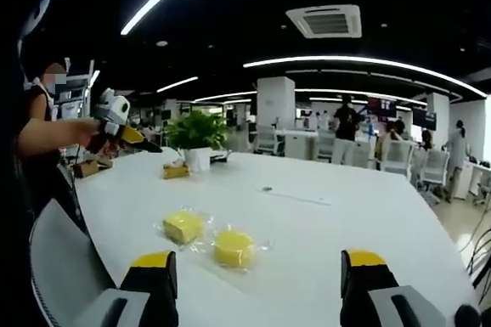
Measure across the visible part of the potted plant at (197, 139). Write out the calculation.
Physical size ≈ 26.9 cm
Edges: (183, 151), (223, 119)
Size in the image = √((223 − 183)² + (151 − 119)²) = 51 px
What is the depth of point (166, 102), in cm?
515.6
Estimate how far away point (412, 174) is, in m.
1.96
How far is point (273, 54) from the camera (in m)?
3.52
